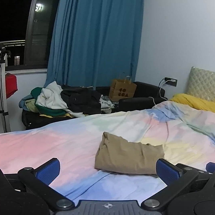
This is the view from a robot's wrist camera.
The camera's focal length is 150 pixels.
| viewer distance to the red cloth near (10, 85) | 121.3cm |
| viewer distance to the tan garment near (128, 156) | 51.9cm |
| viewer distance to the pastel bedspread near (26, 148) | 54.8cm |
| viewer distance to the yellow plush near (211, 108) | 109.1cm |
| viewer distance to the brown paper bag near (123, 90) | 207.3cm |
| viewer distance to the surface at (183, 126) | 92.9cm |
